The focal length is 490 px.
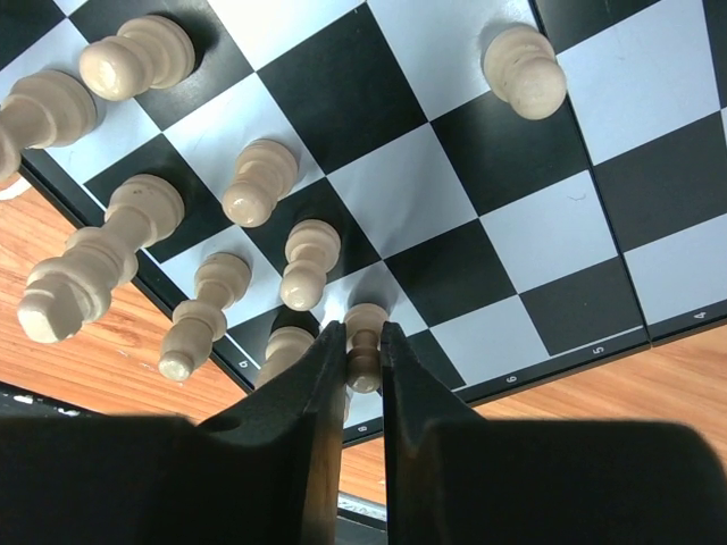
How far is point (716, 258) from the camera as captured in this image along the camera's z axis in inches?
5.53

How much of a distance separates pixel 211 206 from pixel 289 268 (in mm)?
33

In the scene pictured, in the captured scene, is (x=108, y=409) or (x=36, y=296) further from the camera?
(x=108, y=409)

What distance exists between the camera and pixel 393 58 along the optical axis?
0.116m

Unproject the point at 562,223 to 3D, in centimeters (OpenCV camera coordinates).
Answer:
(5.7, -1.4, 13.8)

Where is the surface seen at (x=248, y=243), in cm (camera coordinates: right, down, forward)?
(-3.5, -0.9, 15.0)

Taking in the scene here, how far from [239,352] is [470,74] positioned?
12.1cm

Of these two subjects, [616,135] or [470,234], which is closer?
[616,135]

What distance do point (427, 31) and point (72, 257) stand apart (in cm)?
9.4

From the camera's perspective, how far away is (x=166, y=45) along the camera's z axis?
0.110 meters

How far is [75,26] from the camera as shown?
0.118m

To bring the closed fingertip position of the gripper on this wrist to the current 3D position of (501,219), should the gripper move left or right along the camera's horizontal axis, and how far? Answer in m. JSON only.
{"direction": "right", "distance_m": 0.039}

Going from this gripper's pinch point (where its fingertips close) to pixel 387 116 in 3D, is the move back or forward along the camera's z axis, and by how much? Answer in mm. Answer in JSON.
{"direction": "back", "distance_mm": 25}

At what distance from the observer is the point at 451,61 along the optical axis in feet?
0.377

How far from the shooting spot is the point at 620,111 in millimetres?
118

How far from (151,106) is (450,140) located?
0.255 ft

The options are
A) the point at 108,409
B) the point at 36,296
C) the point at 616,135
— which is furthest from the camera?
the point at 108,409

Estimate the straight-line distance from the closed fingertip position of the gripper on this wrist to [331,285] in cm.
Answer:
2.0

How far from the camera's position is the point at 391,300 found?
159 millimetres

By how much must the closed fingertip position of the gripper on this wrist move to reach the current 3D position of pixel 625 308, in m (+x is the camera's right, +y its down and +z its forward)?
(0.084, -0.007, 0.005)

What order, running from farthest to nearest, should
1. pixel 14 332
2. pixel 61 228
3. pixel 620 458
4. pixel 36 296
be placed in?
pixel 14 332 > pixel 61 228 > pixel 36 296 > pixel 620 458

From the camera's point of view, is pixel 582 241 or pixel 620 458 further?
pixel 582 241

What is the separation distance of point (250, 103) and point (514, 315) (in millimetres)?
102

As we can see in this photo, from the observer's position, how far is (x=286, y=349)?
16.1 centimetres

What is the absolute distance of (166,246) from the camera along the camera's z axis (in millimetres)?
153

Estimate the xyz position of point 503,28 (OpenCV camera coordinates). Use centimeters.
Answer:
(3.2, -5.6, 11.0)

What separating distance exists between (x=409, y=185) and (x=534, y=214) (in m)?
0.037
